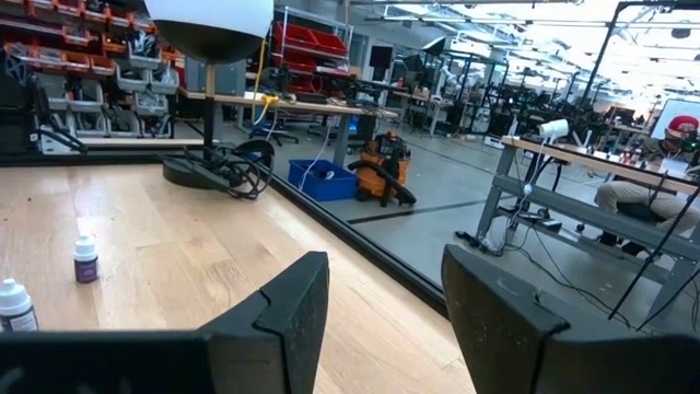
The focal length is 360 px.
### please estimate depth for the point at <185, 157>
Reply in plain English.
From the viewpoint of this photo, the point at <185, 157> is 25.0 inches away.

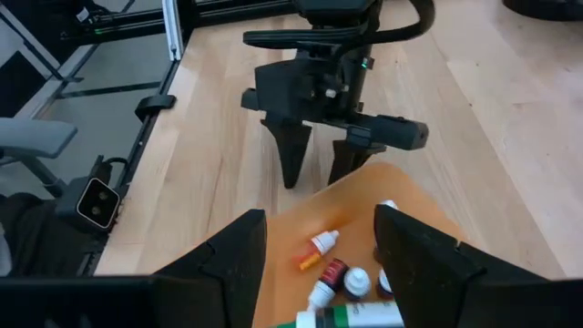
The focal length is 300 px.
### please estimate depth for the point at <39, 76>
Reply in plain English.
From the viewpoint of this photo, the point at <39, 76> is 85.6 inches away.

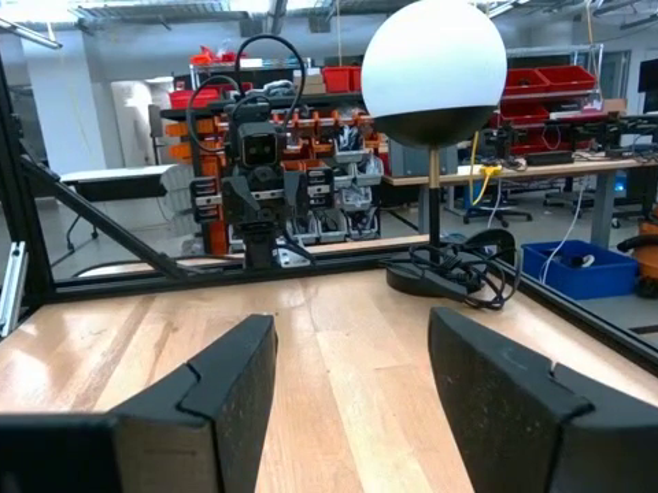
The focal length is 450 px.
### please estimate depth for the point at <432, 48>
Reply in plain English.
From the viewpoint of this photo, the point at <432, 48> is 21.8 inches away.

